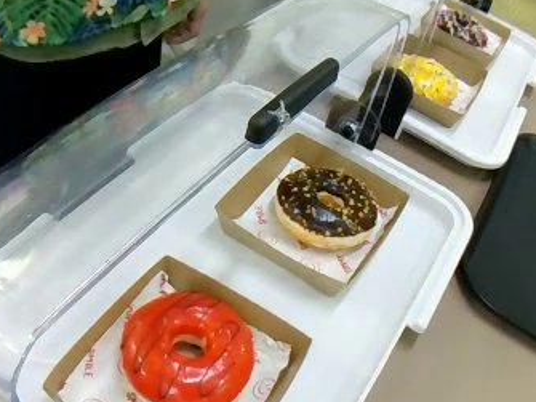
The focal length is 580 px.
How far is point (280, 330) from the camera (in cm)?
42.2
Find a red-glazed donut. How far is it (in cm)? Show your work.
Location: (191, 386)
Opposite edges: (122, 354), (253, 354)
Span in pixels = 253 − 122 = 131 px
Real span ≈ 9.1 cm
Depth = focal length × real span ÷ span in pixels = 580 × 9.1 ÷ 131 = 40.3 cm
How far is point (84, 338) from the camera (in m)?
0.389
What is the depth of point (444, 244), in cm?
53.8
